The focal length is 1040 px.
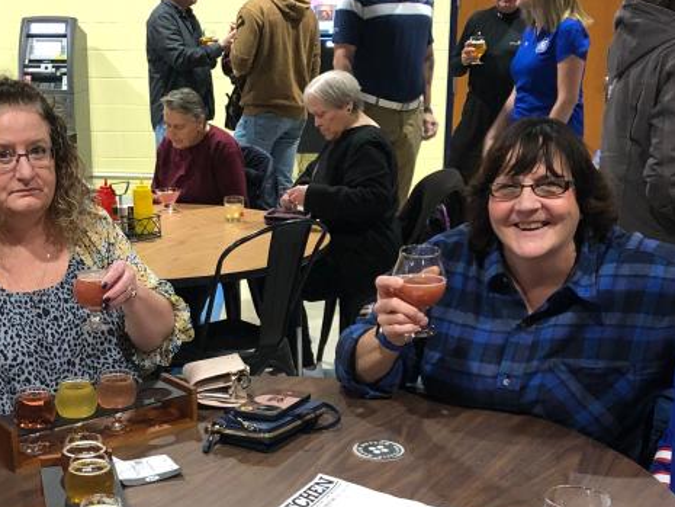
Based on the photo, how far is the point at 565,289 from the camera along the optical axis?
215 centimetres

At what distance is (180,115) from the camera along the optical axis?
16.1 feet

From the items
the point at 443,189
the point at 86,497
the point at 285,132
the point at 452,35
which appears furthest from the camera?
the point at 452,35

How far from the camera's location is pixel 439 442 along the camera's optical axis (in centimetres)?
201

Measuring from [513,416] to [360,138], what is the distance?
2.32 metres

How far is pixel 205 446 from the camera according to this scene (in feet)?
6.40

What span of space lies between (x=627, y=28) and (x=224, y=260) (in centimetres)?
153

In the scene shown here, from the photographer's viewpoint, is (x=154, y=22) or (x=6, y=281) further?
(x=154, y=22)

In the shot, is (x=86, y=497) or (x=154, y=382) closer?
(x=86, y=497)

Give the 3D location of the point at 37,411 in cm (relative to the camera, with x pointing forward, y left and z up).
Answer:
(190, 56, -29)

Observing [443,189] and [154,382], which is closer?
[154,382]

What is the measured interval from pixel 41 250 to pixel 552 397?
4.01 ft

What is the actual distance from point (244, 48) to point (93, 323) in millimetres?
3833

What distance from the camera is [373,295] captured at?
4.41m

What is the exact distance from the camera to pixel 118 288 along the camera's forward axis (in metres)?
2.30

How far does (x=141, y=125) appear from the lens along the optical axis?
8.58 metres

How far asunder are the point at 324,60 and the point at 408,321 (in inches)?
238

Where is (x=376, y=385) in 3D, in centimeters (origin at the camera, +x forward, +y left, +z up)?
(226, -8, -29)

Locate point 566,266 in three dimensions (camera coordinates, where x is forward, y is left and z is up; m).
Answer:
(2.22, -0.48, -0.03)

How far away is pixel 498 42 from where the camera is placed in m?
6.20

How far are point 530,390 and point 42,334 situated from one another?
1084mm

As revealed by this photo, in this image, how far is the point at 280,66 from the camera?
613 cm

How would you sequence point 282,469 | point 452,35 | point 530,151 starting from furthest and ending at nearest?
point 452,35
point 530,151
point 282,469
